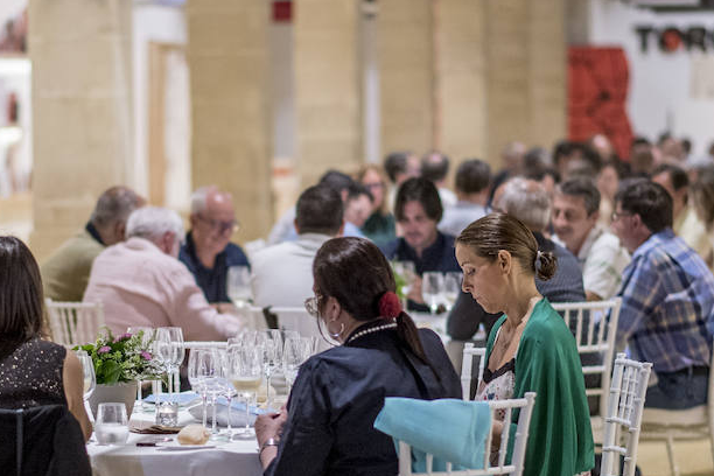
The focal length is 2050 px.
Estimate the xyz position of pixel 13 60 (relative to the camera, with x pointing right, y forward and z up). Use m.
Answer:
(-3.93, 23.43, 2.03)

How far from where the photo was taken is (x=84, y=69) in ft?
44.8

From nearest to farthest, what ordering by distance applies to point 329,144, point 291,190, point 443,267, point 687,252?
point 687,252 → point 443,267 → point 329,144 → point 291,190

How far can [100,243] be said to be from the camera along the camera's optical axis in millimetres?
9184

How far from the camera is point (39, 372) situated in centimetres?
465

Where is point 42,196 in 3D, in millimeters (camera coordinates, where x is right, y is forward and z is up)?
(-2130, 13850, 281)

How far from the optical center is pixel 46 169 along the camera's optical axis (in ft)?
45.3

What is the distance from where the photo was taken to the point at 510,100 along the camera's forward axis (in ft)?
95.7

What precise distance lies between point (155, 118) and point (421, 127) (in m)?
10.4

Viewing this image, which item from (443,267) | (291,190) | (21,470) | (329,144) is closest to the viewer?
(21,470)

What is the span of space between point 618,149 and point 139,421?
1307 inches

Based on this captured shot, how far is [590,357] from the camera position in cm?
840

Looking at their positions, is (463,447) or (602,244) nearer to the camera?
(463,447)

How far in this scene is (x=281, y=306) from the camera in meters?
8.38

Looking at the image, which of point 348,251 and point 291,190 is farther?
point 291,190

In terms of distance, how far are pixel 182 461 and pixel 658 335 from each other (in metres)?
3.70

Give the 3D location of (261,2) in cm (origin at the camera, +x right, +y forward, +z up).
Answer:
(-77, 1667, 190)

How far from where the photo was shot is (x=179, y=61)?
33667 mm

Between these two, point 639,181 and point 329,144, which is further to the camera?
point 329,144

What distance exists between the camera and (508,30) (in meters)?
29.8

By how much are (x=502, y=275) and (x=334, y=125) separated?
1415 centimetres

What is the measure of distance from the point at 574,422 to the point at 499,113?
23.9 meters

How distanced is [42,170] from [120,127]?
2.00 ft
